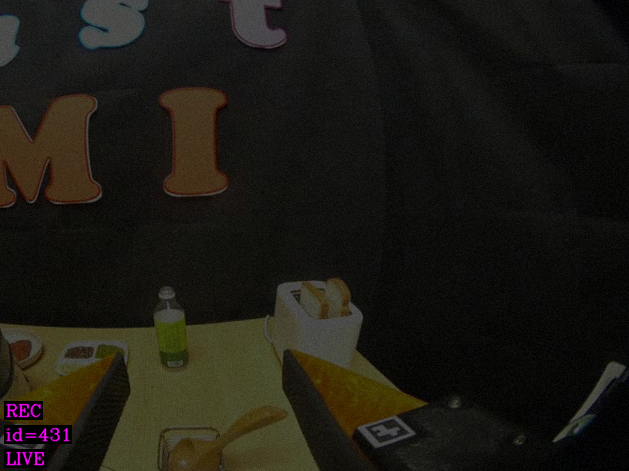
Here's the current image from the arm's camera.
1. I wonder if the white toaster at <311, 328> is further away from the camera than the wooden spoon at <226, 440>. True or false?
true
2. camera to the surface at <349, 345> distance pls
around 50.2 centimetres
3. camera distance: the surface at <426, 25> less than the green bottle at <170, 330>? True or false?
false
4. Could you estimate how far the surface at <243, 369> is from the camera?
around 54.5 centimetres
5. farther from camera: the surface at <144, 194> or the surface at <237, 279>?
the surface at <237, 279>
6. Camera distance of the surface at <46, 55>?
around 44.8 centimetres
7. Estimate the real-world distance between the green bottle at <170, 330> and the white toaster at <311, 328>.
around 24.3 centimetres
